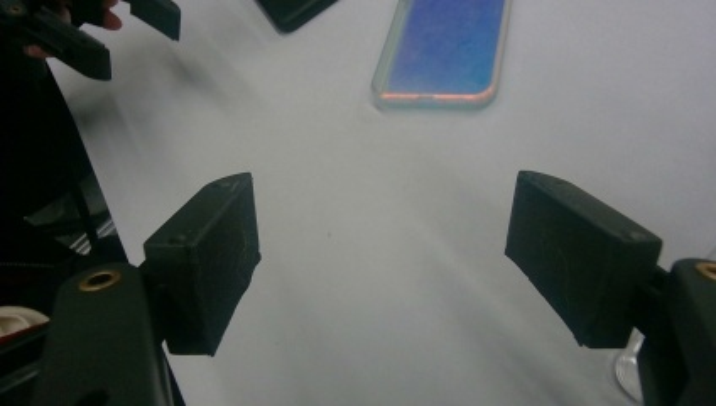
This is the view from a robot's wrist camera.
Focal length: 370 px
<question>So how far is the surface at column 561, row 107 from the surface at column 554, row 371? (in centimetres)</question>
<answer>12.7 cm.</answer>
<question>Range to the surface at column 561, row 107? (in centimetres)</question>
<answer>18.8 cm.</answer>
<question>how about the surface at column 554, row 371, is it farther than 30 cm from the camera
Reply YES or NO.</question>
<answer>NO.</answer>
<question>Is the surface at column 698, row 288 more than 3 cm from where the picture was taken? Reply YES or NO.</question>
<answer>YES.</answer>
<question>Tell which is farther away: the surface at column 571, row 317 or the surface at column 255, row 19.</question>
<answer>The surface at column 255, row 19.</answer>
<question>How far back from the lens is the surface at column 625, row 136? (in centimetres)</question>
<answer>17.1 cm.</answer>
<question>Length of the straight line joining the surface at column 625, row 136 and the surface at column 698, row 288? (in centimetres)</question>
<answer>13.7 cm.</answer>
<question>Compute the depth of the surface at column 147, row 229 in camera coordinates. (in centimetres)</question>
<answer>25.2 cm.</answer>
